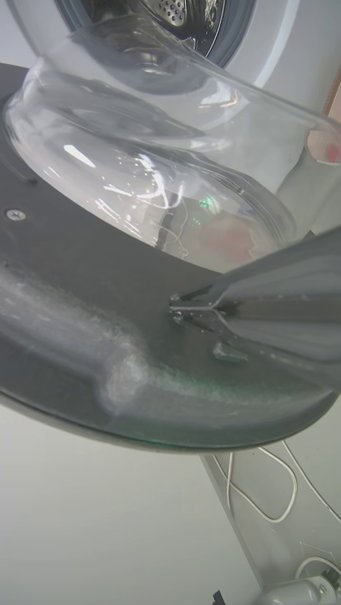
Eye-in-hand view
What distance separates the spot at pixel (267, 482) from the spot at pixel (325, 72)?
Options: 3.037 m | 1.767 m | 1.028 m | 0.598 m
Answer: 1.028 m
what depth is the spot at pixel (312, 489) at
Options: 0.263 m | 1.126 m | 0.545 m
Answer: 0.545 m
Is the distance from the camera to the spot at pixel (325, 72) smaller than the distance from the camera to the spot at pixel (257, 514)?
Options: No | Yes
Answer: Yes
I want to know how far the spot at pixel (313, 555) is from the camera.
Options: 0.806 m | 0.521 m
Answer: 0.521 m
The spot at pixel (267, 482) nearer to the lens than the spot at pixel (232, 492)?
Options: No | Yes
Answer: Yes
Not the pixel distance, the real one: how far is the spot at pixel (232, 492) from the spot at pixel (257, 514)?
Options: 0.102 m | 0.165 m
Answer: 0.102 m
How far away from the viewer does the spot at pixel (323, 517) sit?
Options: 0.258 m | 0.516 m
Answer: 0.516 m
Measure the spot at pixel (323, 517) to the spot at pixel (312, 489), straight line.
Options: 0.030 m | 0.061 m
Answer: 0.061 m
